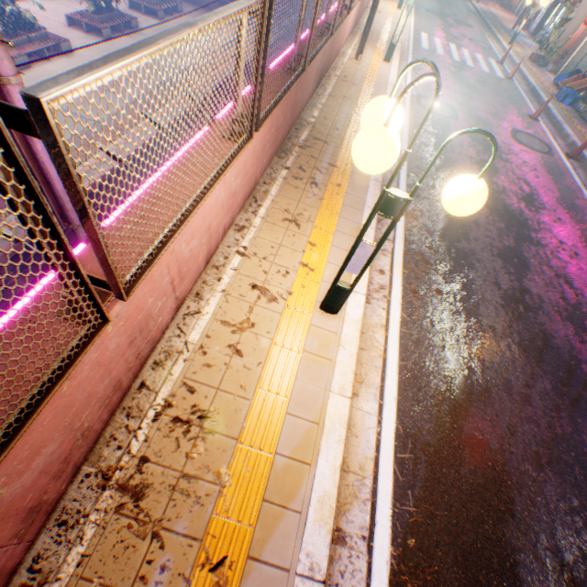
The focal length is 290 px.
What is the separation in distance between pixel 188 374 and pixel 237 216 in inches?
87.6

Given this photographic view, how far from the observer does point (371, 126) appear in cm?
169

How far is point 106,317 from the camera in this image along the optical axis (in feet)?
5.61

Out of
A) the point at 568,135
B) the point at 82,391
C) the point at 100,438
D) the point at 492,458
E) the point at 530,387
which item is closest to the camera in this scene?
the point at 82,391

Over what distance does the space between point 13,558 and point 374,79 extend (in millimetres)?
11348

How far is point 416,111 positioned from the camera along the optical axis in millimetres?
8617

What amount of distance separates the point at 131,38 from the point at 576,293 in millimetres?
29153

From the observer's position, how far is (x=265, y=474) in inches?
95.2

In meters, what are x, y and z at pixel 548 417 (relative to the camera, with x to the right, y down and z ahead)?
(3.13, 1.53, 3.60)

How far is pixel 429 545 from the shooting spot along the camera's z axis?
8.46 feet

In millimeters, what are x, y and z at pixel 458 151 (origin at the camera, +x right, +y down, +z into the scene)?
(4268, -3674, 7609)

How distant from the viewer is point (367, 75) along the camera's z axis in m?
8.78

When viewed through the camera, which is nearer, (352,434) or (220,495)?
(220,495)

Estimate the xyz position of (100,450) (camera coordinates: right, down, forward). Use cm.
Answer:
(-148, 121, 225)

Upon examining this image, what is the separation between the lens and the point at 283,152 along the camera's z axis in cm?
527

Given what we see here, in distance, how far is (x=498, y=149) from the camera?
8305mm

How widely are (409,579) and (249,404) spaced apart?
1922 millimetres

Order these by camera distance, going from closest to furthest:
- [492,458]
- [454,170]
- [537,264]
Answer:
[492,458] → [537,264] → [454,170]

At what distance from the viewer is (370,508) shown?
2629 mm

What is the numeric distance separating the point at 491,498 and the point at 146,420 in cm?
337

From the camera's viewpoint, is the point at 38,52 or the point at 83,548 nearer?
the point at 83,548

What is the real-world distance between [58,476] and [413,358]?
11.5 ft

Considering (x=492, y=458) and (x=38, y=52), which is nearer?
(x=492, y=458)
